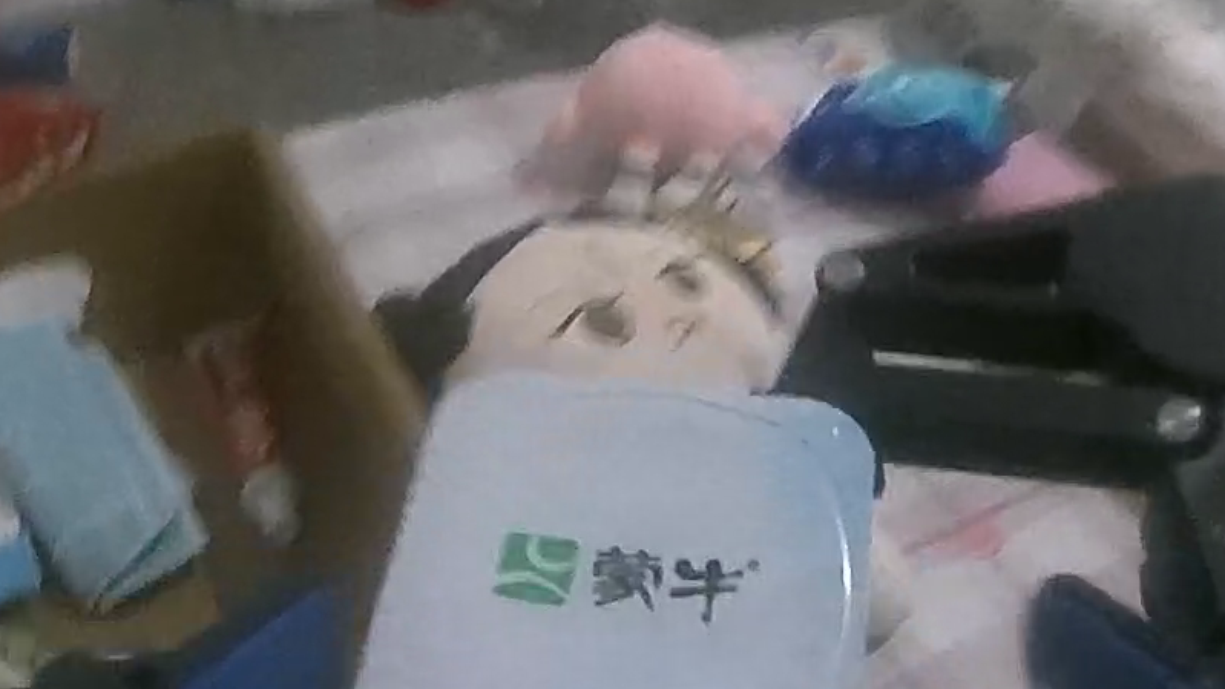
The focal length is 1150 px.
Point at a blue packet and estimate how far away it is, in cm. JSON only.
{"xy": [897, 134], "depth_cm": 64.7}
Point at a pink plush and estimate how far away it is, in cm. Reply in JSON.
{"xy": [664, 103], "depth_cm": 64.7}
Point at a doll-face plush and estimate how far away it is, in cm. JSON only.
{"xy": [626, 303], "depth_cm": 44.4}
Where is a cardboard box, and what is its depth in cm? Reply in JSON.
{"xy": [181, 226], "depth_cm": 52.2}
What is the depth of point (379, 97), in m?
1.531
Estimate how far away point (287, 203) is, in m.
0.469
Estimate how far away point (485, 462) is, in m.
0.121
